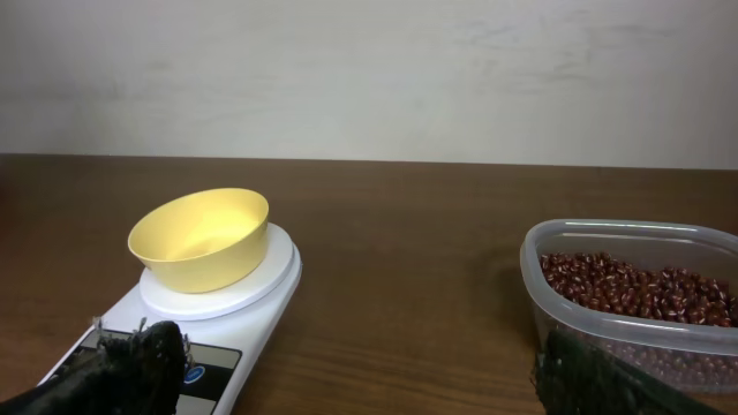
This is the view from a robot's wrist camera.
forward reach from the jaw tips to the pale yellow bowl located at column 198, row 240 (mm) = 260
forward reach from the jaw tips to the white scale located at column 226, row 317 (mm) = 173
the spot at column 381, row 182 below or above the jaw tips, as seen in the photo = above
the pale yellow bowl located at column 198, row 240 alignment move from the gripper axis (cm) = left by 17.3, then down by 11.9
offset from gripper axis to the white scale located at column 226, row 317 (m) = left by 0.118, then down by 0.143
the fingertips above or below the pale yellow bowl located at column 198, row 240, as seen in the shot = below
